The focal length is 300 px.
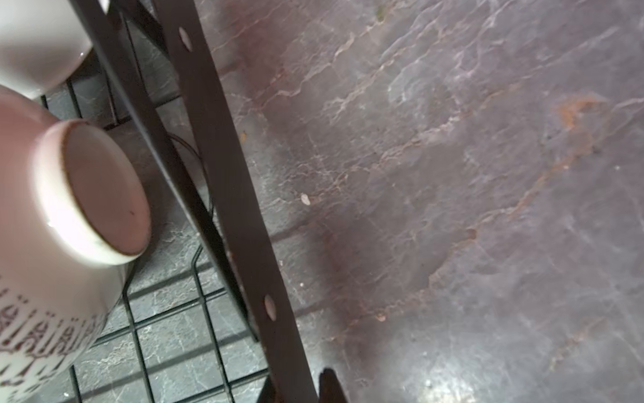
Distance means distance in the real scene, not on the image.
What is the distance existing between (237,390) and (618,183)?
0.197m

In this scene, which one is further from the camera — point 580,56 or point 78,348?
point 580,56

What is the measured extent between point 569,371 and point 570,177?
0.079 m

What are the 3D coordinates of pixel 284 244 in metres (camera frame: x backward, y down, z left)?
(-0.153, 0.021, 0.020)

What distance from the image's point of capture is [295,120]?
161 millimetres

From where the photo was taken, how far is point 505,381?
5.46 inches

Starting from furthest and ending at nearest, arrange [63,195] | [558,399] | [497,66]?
[497,66]
[558,399]
[63,195]

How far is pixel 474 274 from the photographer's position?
0.145 meters

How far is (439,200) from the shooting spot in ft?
0.495

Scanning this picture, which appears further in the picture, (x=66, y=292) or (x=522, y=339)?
(x=522, y=339)

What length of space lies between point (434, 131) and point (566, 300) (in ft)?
0.296

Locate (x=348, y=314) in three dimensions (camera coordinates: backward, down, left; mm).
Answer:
(-147, 51, -12)

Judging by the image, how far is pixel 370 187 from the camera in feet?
0.505

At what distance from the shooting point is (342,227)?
15.2 centimetres

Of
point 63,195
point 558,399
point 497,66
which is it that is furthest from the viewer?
point 497,66

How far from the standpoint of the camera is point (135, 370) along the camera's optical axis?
0.150m

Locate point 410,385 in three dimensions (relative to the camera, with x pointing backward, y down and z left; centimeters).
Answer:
(-14.1, 7.9, -4.0)

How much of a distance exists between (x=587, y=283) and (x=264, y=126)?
16.4cm

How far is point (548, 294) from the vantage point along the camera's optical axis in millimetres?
142

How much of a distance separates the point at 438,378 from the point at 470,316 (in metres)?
0.030

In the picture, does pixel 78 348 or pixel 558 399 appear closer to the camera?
pixel 78 348

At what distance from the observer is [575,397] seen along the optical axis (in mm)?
136

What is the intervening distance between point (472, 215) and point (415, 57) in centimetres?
7.8
